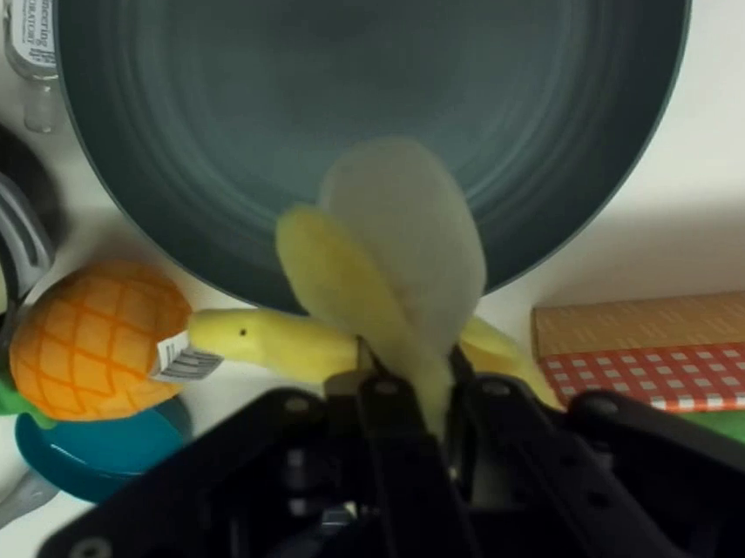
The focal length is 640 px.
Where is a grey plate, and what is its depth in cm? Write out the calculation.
Pixel: (240, 67)
Endpoints: (79, 137), (648, 137)
Apparent span = 648 - 79 = 569 px
Actual span ≈ 25.2 cm
Distance = focal length · actual span / apparent span = 640 · 25.2 / 569 = 28.3 cm
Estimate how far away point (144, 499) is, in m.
0.10
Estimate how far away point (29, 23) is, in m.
0.29
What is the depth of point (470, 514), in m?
0.09
